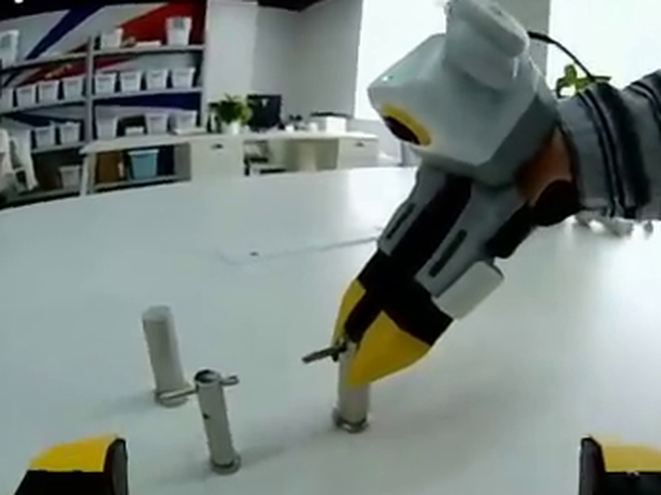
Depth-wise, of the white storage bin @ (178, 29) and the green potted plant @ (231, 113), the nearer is the green potted plant.
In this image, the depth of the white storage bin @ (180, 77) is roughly 441.3 cm.
